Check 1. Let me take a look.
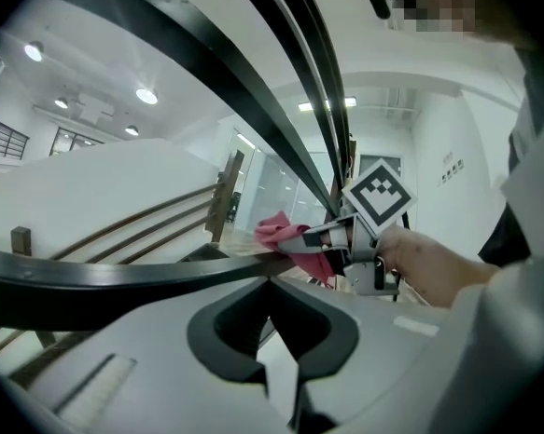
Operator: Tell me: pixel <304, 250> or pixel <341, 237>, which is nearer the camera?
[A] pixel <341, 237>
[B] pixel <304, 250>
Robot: [A] pixel <341, 237>
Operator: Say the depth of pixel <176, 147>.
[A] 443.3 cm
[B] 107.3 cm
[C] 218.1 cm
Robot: [B] 107.3 cm
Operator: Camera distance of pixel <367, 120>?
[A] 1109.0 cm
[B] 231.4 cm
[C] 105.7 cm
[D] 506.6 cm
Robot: [B] 231.4 cm
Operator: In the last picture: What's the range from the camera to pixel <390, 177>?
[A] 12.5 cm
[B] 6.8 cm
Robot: [A] 12.5 cm
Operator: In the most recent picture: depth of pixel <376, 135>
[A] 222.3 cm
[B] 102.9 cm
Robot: [A] 222.3 cm
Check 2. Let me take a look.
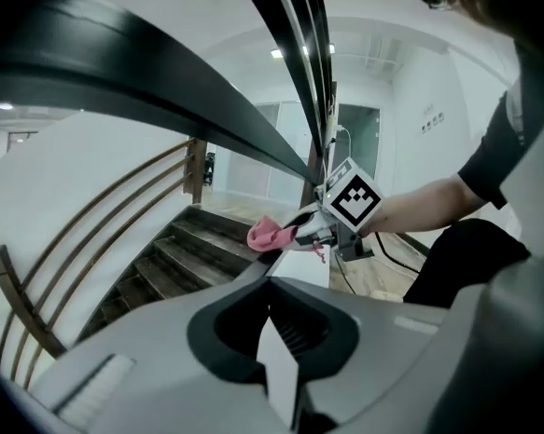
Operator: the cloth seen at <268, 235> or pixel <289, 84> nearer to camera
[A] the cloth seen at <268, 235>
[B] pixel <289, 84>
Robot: [A] the cloth seen at <268, 235>
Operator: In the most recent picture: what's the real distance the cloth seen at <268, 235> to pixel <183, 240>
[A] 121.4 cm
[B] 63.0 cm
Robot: [A] 121.4 cm
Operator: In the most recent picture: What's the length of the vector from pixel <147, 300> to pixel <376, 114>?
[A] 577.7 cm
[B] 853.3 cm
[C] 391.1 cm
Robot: [C] 391.1 cm
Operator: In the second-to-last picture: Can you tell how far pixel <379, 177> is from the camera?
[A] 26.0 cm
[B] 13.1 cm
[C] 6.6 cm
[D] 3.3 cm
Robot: [B] 13.1 cm
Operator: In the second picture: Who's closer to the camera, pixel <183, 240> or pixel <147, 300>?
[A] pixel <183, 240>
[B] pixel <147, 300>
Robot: [B] pixel <147, 300>
